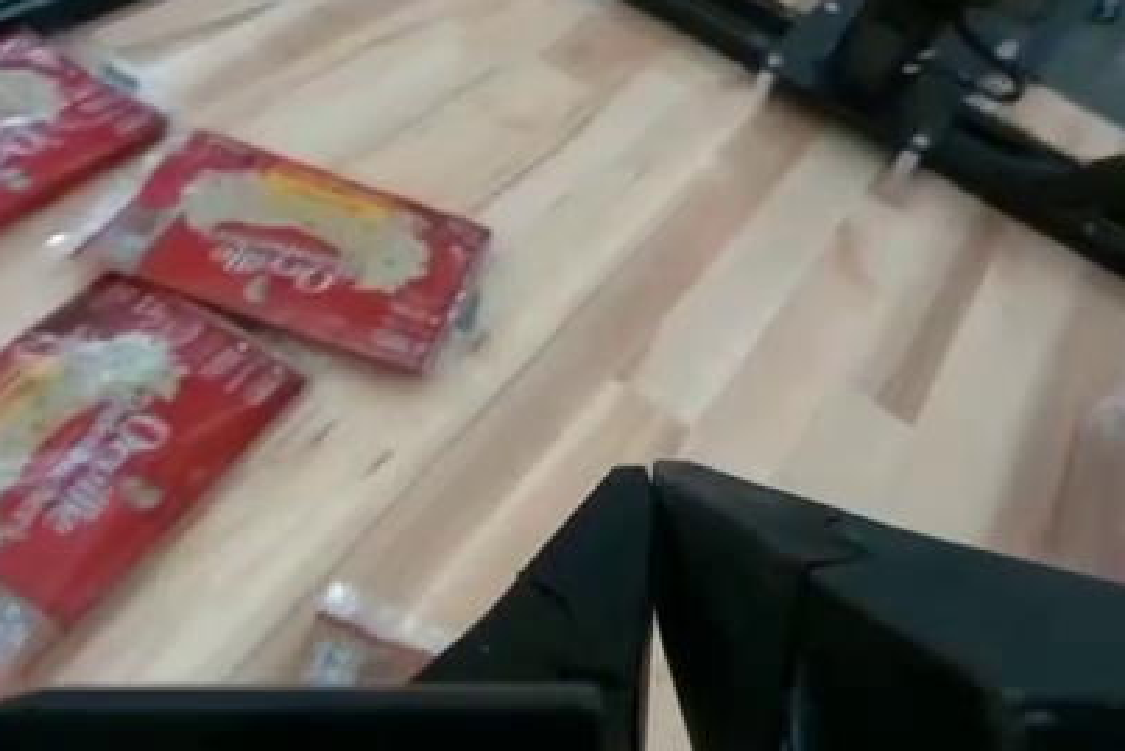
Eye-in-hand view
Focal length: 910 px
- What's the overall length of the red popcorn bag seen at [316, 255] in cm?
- About 16.5 centimetres
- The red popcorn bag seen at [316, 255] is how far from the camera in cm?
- About 42.3 centimetres
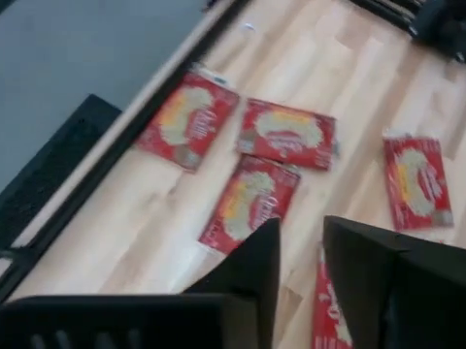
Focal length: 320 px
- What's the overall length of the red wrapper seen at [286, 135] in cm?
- About 16.2 centimetres
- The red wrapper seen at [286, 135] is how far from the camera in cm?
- About 54.5 centimetres
